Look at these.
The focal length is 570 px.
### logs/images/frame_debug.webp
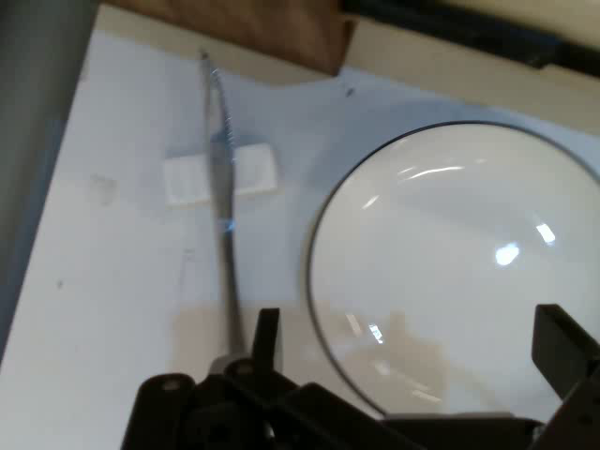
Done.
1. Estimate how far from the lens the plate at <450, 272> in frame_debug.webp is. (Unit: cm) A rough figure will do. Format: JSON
{"estimate_cm": 35}
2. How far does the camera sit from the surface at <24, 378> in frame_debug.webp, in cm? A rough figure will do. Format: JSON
{"estimate_cm": 38}
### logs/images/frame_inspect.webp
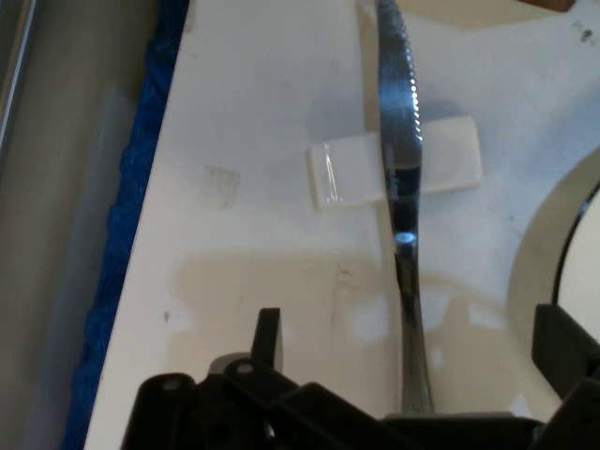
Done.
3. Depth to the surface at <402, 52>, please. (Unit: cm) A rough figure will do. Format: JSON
{"estimate_cm": 26}
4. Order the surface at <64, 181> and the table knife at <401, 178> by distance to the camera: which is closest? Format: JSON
{"estimate": "table knife at <401, 178>"}
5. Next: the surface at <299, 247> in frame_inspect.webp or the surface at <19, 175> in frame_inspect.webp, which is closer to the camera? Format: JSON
{"estimate": "surface at <299, 247> in frame_inspect.webp"}
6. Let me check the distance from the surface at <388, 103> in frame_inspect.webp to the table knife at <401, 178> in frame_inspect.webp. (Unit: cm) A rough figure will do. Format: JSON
{"estimate_cm": 4}
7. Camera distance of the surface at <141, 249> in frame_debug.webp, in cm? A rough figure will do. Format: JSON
{"estimate_cm": 38}
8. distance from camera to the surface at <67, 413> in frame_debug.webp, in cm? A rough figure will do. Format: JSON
{"estimate_cm": 37}
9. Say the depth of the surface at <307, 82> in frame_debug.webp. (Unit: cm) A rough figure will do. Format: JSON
{"estimate_cm": 37}
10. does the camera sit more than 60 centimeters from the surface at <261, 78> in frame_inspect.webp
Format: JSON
{"estimate": false}
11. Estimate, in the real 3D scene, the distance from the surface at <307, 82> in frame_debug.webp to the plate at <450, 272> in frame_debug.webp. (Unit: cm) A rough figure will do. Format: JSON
{"estimate_cm": 15}
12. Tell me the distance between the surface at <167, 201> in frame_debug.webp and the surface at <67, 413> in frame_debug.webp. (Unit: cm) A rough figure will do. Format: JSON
{"estimate_cm": 16}
